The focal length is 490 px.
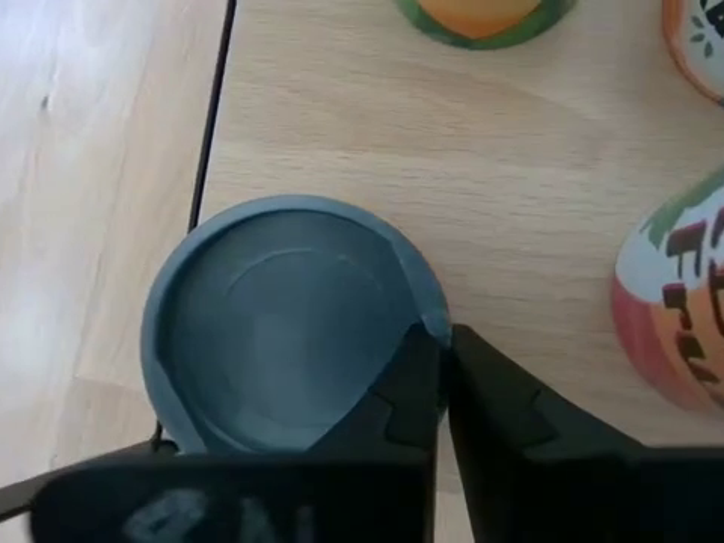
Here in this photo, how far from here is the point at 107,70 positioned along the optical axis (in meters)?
0.225

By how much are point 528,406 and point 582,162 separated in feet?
0.301

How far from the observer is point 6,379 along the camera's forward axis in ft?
0.708

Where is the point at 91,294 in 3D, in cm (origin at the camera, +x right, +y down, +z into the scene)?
(-11.2, 1.0, 21.3)

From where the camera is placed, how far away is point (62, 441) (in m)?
0.207

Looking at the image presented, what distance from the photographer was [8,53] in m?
0.237

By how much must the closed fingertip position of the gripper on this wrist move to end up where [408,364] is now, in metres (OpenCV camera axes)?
(-0.010, -0.002, -0.022)

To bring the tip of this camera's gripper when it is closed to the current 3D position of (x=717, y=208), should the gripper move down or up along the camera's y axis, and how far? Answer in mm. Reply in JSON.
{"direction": "up", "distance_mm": 29}

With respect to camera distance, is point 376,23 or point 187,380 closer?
point 187,380

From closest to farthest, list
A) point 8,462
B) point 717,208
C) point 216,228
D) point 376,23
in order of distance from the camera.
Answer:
point 717,208, point 216,228, point 376,23, point 8,462

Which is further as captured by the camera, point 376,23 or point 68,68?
point 68,68

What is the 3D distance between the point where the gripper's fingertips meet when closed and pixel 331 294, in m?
0.031

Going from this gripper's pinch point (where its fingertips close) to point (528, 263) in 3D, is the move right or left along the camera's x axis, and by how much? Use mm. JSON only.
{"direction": "right", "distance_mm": 28}

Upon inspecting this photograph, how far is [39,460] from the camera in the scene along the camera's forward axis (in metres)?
0.208

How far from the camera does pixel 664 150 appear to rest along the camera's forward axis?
131 mm

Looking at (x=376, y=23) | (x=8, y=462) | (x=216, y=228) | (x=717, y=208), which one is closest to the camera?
(x=717, y=208)

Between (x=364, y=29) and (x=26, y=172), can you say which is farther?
(x=26, y=172)

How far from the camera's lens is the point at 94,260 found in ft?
0.703

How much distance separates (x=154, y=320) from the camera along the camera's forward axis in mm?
119

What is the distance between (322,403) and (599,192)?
94mm

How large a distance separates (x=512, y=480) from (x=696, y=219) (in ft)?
0.192

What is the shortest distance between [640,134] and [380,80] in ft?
0.253

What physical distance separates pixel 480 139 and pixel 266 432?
0.322ft

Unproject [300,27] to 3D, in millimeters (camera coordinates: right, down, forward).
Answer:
(-19, -78, 158)

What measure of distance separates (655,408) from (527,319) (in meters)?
0.040

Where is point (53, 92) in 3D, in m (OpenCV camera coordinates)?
(-0.138, -0.080, 0.229)

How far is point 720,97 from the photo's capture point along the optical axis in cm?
12.7
